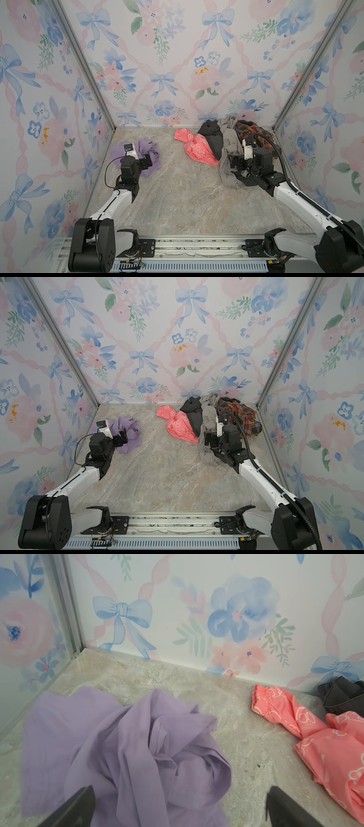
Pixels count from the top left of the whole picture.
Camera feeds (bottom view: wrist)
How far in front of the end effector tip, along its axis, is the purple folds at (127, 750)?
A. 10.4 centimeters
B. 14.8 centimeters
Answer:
A
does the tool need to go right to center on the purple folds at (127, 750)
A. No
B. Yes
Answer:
A
